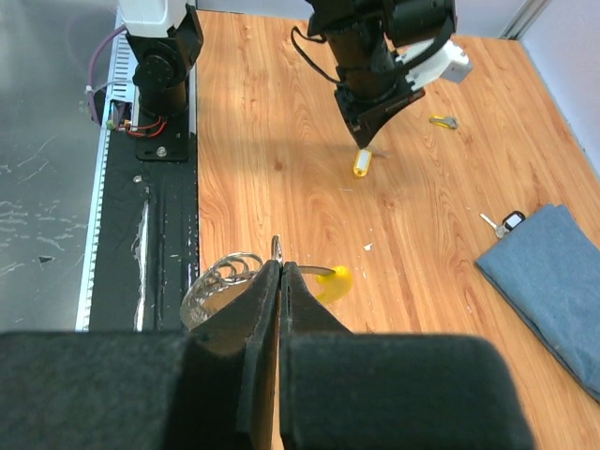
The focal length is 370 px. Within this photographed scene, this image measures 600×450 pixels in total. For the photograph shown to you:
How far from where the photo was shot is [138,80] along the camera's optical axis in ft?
1.479

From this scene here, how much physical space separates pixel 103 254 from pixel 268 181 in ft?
0.762

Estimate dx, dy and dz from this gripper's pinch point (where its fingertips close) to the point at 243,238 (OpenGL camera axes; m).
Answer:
(-0.064, -0.001, -0.328)

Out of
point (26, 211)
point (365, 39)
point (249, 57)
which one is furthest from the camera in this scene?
point (249, 57)

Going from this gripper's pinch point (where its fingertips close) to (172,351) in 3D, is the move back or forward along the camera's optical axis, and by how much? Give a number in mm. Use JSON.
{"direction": "back", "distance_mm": 117}

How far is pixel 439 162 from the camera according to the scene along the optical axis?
60.6 centimetres

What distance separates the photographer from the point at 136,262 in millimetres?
434

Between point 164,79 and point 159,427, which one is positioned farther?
point 164,79

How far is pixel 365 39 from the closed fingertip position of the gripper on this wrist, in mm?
306

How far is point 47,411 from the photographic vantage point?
2.9cm

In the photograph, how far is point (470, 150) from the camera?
63.3 centimetres

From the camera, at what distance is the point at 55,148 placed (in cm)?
48.1

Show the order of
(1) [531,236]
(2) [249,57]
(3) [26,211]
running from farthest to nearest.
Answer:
1. (2) [249,57]
2. (1) [531,236]
3. (3) [26,211]

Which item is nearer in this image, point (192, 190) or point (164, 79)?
point (164, 79)

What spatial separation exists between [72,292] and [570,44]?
3.213 ft

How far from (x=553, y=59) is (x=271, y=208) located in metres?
0.722

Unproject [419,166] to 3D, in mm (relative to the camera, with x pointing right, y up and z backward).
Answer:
(199, 92, -593)

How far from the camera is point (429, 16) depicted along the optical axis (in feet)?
1.092

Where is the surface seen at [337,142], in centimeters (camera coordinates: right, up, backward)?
(6.4, 12.7, -58.3)

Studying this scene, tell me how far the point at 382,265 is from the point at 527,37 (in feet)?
2.365

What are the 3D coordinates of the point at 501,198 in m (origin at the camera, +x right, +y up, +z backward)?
(0.336, 0.040, -0.596)

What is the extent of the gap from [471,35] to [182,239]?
82.9 cm

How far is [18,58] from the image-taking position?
0.534 meters

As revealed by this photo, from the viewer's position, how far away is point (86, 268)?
1.379 feet

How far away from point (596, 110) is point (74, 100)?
0.907 m

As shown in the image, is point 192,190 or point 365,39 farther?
point 192,190

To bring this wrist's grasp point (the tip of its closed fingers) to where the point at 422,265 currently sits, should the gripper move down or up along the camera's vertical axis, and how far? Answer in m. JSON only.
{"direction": "down", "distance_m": 0.041}
